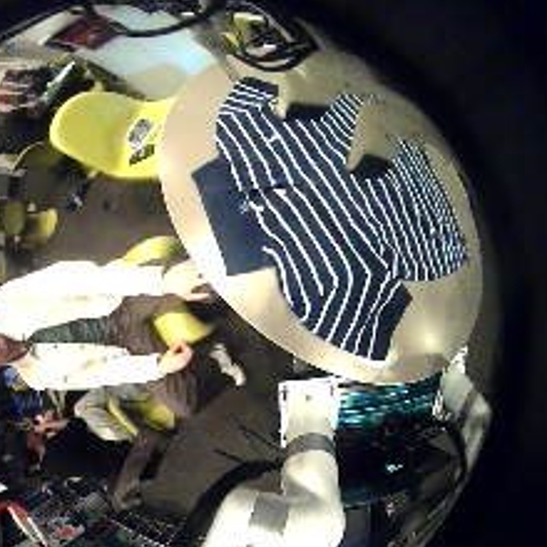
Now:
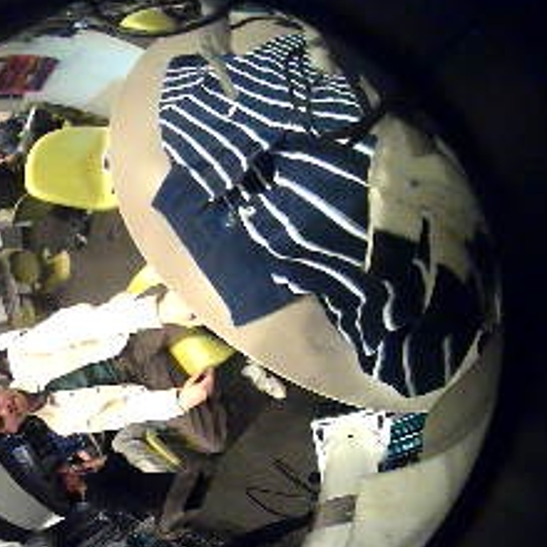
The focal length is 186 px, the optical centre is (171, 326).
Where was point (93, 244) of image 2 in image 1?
[86, 208]
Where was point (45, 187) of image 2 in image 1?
[69, 142]
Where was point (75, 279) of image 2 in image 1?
[57, 239]
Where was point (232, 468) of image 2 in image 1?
[184, 447]
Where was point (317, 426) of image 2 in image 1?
[282, 387]
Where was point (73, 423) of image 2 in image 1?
[48, 378]
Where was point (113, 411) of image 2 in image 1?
[91, 370]
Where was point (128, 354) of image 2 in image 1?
[115, 317]
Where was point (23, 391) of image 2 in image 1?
[6, 337]
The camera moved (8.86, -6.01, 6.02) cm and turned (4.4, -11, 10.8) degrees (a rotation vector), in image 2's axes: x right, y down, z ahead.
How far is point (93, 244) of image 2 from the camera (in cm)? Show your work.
Match in image 1: (86, 208)
Lens distortion: too large to triangulate
Depth by eye: about 184.5 cm
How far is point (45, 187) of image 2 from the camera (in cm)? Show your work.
Match in image 1: (69, 142)
Lens distortion: too large to triangulate
Depth by eye: about 61.7 cm
